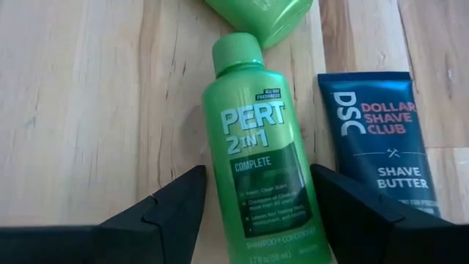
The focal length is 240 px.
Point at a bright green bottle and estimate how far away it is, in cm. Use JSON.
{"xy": [274, 231], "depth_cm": 7.7}
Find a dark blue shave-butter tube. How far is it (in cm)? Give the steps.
Pixel: (368, 97)
Edge pixels: (336, 154), (421, 136)
Span in the image = √((421 - 336)² + (154 - 136)²) = 87 px
True span ≈ 3.7 cm
Distance = focal length · true span / span in the image = 240 · 3.7 / 87 = 10.2 cm
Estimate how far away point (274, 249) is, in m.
0.08
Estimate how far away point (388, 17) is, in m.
0.12
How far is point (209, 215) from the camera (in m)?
0.10
